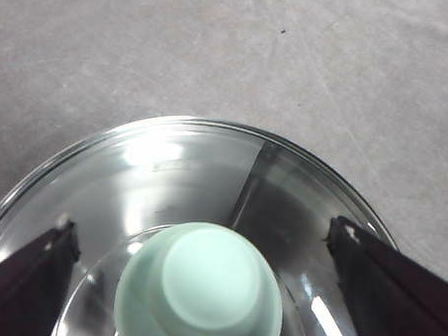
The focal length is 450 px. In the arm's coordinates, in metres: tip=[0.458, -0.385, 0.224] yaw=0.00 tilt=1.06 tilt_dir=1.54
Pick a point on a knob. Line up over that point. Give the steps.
Knob: at (199, 292)
Going straight down, the gripper lands at: (207, 233)
Gap right in the picture ≈ -0.002 m
Gap up in the picture ≈ -0.015 m
Picture right, in the arm's axes = (cos(yaw), sin(yaw)) = (cos(0.00), sin(0.00)) = (1.000, 0.000)
Picture up, in the arm's axes = (-sin(yaw), cos(yaw)) = (0.000, 1.000)
Move = gap right · picture right + gap up · picture up = -0.002 · (1.000, 0.000) + (-0.015) · (0.000, 1.000) = (-0.002, -0.015) m
Goal = tip + move = (0.458, -0.385) + (-0.002, -0.015) = (0.456, -0.400) m
Length of the move = √((-0.002)² + (-0.015)²) = 0.015 m
Lined up to begin with (within 0.02 m)? 0.015 < 0.02, so yes
